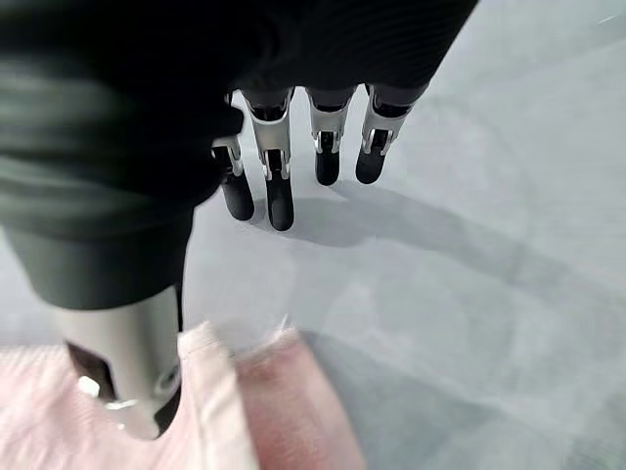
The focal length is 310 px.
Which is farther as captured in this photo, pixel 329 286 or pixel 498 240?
pixel 498 240

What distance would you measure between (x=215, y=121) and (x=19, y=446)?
18.4 cm

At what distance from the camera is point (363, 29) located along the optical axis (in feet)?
0.231

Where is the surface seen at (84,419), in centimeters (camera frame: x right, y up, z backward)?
(-10.4, -8.3, -15.1)

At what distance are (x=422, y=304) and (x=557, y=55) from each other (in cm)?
29.8

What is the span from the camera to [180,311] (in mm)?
84

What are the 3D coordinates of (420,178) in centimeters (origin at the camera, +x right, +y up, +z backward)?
(10.0, 5.8, -25.4)

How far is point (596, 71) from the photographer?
347 mm

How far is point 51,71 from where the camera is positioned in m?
0.041

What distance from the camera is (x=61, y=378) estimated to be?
15.2 cm

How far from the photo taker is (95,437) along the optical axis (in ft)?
0.493

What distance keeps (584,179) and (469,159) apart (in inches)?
7.22

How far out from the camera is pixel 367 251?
23.8 centimetres

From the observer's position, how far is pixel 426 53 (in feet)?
0.289

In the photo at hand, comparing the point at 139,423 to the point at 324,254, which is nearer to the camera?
the point at 139,423

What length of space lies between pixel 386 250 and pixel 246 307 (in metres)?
0.120

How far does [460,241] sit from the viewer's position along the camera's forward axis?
27.3 cm

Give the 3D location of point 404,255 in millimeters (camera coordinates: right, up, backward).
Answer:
(87, -5, -252)

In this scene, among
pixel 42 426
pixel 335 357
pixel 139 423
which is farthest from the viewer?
pixel 335 357

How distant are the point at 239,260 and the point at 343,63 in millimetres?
137

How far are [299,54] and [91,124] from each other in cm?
4.9

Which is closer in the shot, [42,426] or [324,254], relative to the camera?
[42,426]

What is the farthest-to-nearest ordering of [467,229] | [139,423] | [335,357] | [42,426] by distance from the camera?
[467,229]
[335,357]
[42,426]
[139,423]
